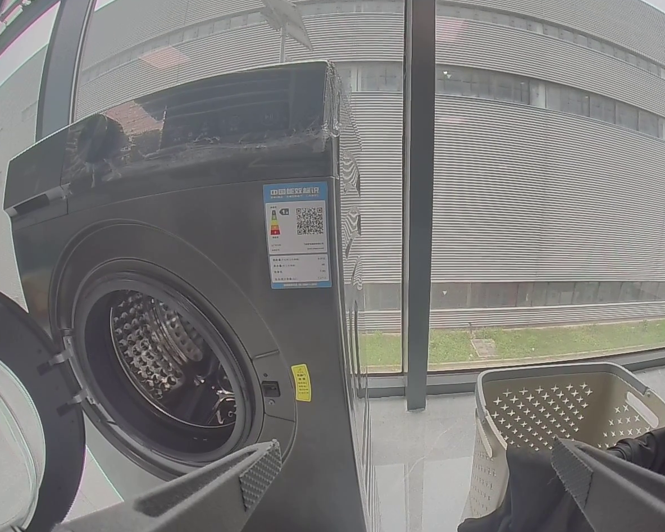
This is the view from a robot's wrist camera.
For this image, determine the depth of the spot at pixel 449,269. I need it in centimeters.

94 centimeters, roughly.

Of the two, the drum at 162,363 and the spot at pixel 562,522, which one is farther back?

The drum at 162,363, it's more distant.

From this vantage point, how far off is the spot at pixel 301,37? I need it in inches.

Looks like 33 inches.

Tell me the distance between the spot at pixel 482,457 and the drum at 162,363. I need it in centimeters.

Roughly 63 centimeters.

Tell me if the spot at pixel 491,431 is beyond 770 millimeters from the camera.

no

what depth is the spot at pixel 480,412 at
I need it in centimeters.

Its depth is about 43 centimeters.

